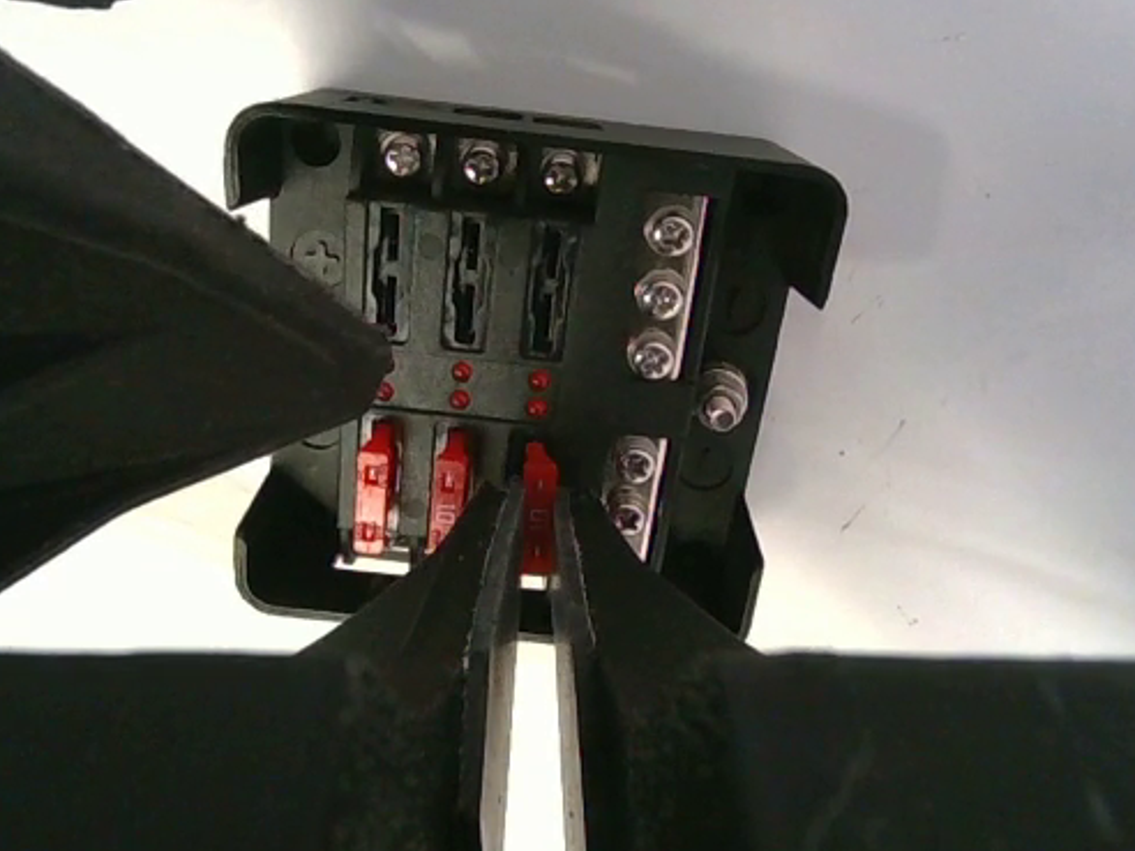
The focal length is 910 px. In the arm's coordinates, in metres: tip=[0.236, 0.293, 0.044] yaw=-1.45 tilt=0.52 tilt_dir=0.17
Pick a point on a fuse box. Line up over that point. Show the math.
Fuse box: pixel (575, 282)
Going straight down, the gripper lands at: (522, 479)
Error right in the picture ≈ 0.009 m
Error up in the picture ≈ 0.035 m
Picture right, in the arm's axes = (cos(yaw), sin(yaw)) = (cos(-1.45), sin(-1.45)) = (0.121, -0.993)
Picture up, in the arm's axes = (-sin(yaw), cos(yaw)) = (0.993, 0.121)
Move = error right · picture right + error up · picture up = 0.009 · (0.121, -0.993) + 0.035 · (0.993, 0.121) = (0.036, -0.005) m
Target = tip + move = (0.236, 0.293) + (0.036, -0.005) = (0.272, 0.288) m
Distance to move = √(0.036² + (-0.005)²) = 0.036 m
Lined up before moving (within 0.02 m)? 0.036 ≥ 0.02, so no
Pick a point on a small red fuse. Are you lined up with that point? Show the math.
Small red fuse: pixel (379, 455)
Going straight down, the gripper lands at: (522, 479)
Error right in the picture ≈ -0.022 m
Error up in the picture ≈ 0.007 m
Picture right, in the arm's axes = (cos(yaw), sin(yaw)) = (cos(-1.45), sin(-1.45)) = (0.121, -0.993)
Picture up, in the arm's axes = (-sin(yaw), cos(yaw)) = (0.993, 0.121)
Move = error right · picture right + error up · picture up = -0.022 · (0.121, -0.993) + 0.007 · (0.993, 0.121) = (0.004, 0.023) m
Target = tip + move = (0.236, 0.293) + (0.004, 0.023) = (0.240, 0.316) m
Distance to move = √(0.004² + 0.023²) = 0.023 m
Lined up (within 0.02 m)? 0.023 ≥ 0.02, so no
